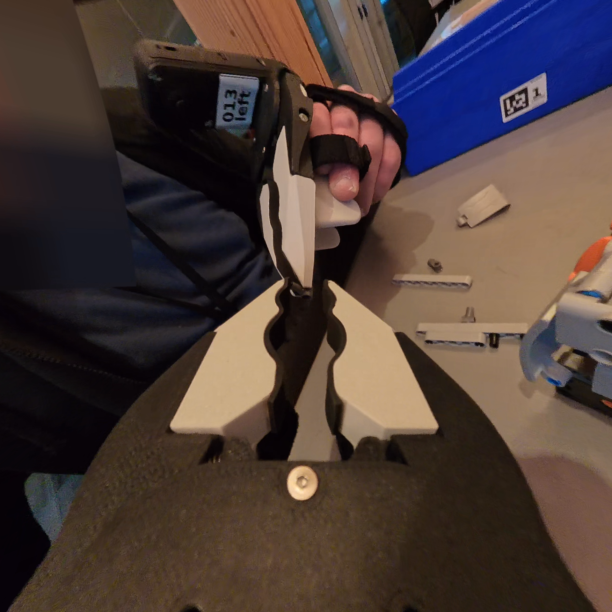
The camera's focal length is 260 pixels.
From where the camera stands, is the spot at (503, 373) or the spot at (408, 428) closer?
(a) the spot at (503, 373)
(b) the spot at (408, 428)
(b) the spot at (408, 428)
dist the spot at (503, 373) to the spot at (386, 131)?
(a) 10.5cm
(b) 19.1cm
(b) 19.1cm
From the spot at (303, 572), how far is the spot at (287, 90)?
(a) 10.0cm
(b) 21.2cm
(b) 21.2cm
